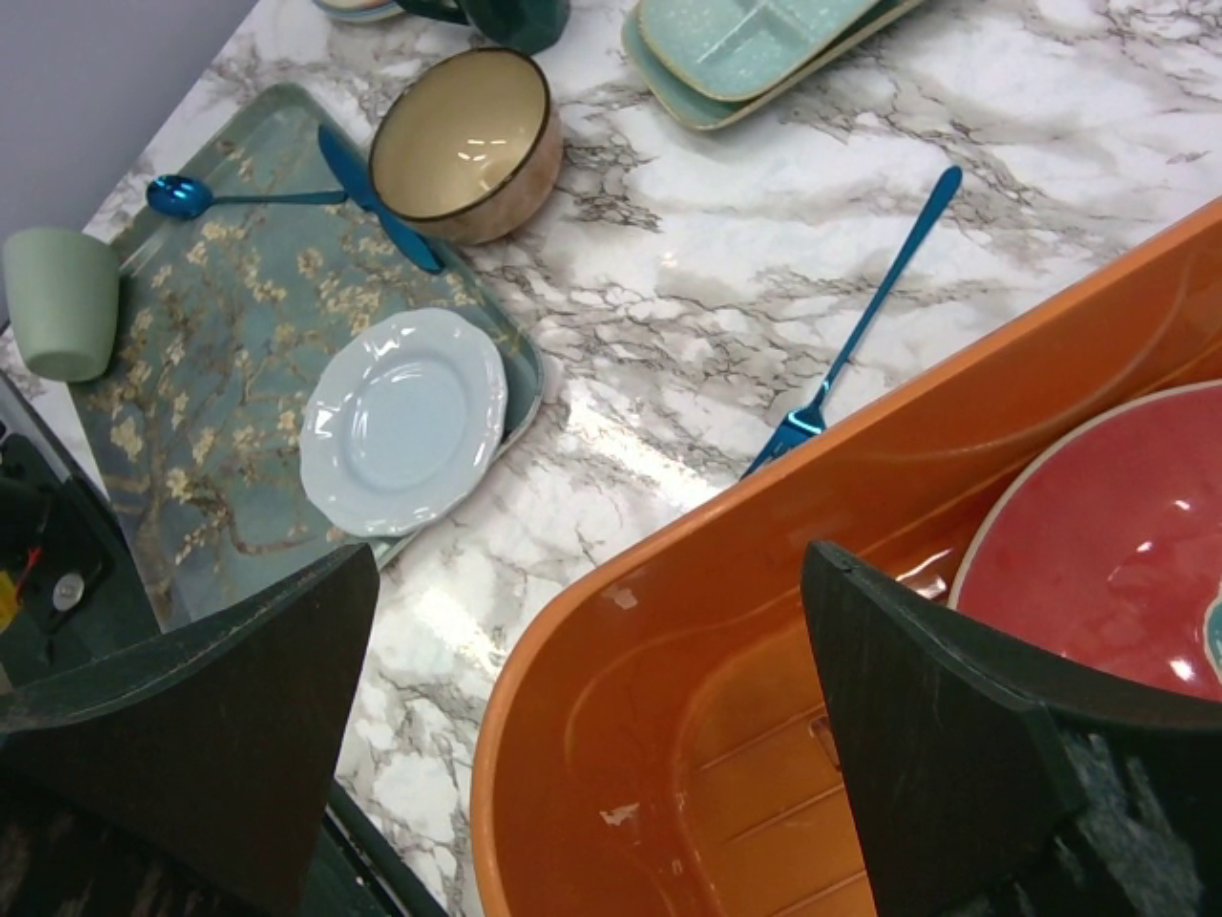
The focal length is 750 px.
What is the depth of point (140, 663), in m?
0.088
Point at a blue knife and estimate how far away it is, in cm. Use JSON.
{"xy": [346, 163], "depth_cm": 58.4}
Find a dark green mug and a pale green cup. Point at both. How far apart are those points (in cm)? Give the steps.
Dark green mug: at (527, 27), depth ≈ 53.3 cm
Pale green cup: at (62, 276), depth ≈ 58.5 cm
Gap in the image plane ≈ 40.9 cm
Depth gap = 58.5 − 53.3 = 5.2 cm
Straight-line distance = √(gap in the image plane² + depth gap²) = √(40.9² + 5.2²) = 41.2 cm
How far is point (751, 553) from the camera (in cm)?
25.1
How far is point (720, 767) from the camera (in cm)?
33.3
